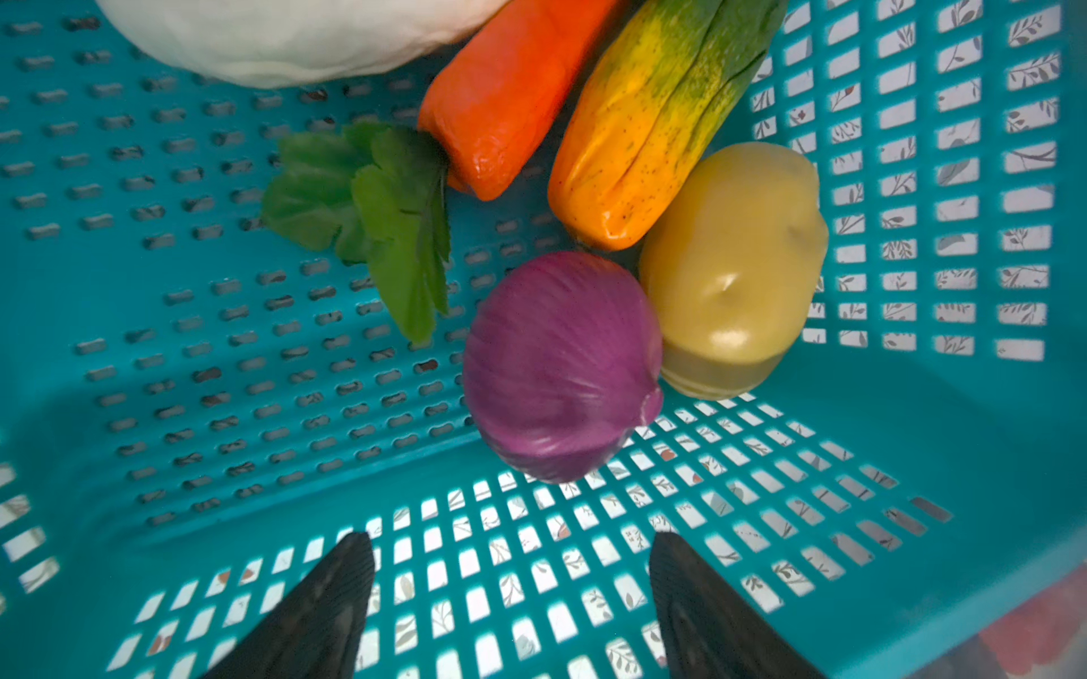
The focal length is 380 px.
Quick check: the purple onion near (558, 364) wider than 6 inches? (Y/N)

N

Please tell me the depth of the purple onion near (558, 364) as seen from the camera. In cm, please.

Approximately 10.7 centimeters.

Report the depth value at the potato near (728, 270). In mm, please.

Looks like 127 millimeters.

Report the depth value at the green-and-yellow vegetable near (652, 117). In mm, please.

Around 119 millimeters.

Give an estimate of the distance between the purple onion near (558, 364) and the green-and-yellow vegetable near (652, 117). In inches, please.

3.1 inches

